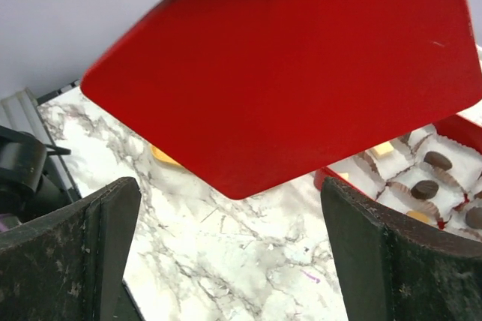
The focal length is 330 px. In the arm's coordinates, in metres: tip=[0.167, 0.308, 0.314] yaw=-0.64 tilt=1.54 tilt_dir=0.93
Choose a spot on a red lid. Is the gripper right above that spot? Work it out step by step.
Red lid: at (263, 49)
Going straight down, the gripper lands at: (254, 315)
Offset right in the picture ≈ 0.020 m
Offset up in the picture ≈ 0.100 m
Picture right, in the arm's axes = (cos(yaw), sin(yaw)) = (cos(-0.64), sin(-0.64)) = (0.802, -0.597)
Picture up, in the arm's axes = (-sin(yaw), cos(yaw)) = (0.597, 0.802)
Move = offset right × picture right + offset up × picture up = 0.020 × (0.802, -0.597) + 0.100 × (0.597, 0.802) = (0.076, 0.068) m
Goal = tip + move = (0.167, 0.308) + (0.076, 0.068) = (0.243, 0.376) m
Length of the move = √(0.076² + 0.068²) = 0.102 m
Lined up (within 0.02 m)? 0.102 ≥ 0.02, so no
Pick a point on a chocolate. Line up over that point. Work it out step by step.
Chocolate: at (424, 190)
Going straight down, the gripper lands at: (254, 315)
Offset right in the picture ≈ 0.238 m
Offset up in the picture ≈ 0.145 m
Picture right, in the arm's axes = (cos(yaw), sin(yaw)) = (cos(-0.64), sin(-0.64)) = (0.802, -0.597)
Picture up, in the arm's axes = (-sin(yaw), cos(yaw)) = (0.597, 0.802)
Move = offset right × picture right + offset up × picture up = 0.238 × (0.802, -0.597) + 0.145 × (0.597, 0.802) = (0.277, -0.026) m
Goal = tip + move = (0.167, 0.308) + (0.277, -0.026) = (0.444, 0.282) m
Length of the move = √(0.277² + (-0.026)²) = 0.278 m
Lined up before the move (within 0.02 m)? 0.278 ≥ 0.02, so no
